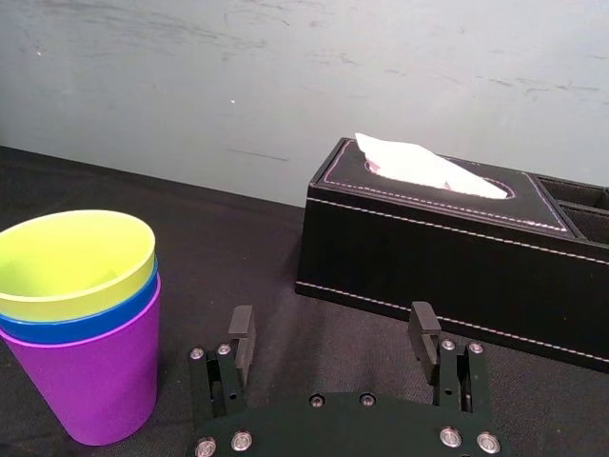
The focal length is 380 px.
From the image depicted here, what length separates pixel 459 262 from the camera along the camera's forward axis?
0.816ft

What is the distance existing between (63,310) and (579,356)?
311mm

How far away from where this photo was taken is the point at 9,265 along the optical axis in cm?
15.0

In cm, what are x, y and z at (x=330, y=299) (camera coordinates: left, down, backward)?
(-1.8, 5.1, -29.4)

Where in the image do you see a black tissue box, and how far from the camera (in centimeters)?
(447, 248), 24.6 centimeters

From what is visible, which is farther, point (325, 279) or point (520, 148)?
point (520, 148)

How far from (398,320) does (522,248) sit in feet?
0.34

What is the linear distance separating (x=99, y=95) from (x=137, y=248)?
2.267ft

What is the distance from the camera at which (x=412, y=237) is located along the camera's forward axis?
249 millimetres

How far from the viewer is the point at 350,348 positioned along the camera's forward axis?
0.26 meters

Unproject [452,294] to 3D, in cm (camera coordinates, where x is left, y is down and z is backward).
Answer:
(-10.1, 4.2, -26.2)

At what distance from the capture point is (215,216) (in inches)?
15.39

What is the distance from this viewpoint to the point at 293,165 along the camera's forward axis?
2.244 feet

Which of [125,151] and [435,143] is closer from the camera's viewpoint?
[435,143]

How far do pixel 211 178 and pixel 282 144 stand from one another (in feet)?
0.55

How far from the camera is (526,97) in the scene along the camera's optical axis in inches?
21.43

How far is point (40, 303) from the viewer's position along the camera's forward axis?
0.399 ft

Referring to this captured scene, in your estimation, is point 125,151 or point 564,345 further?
point 125,151
